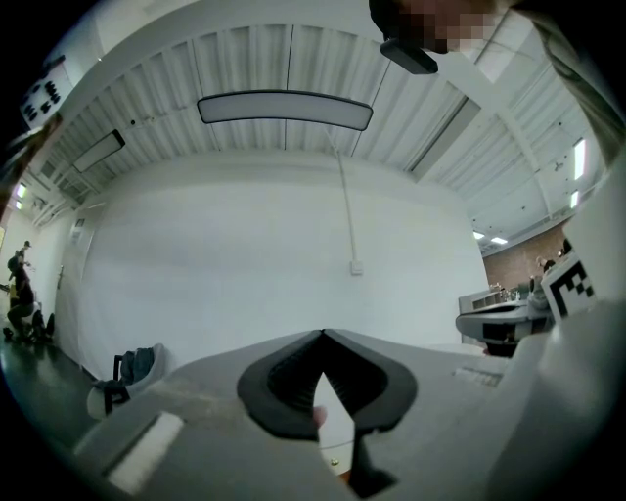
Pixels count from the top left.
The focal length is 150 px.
How far is the white wall located at 245,245 from where the picture was taken? Don't guess: give "null" if it isn't shown. -> 35.6 in
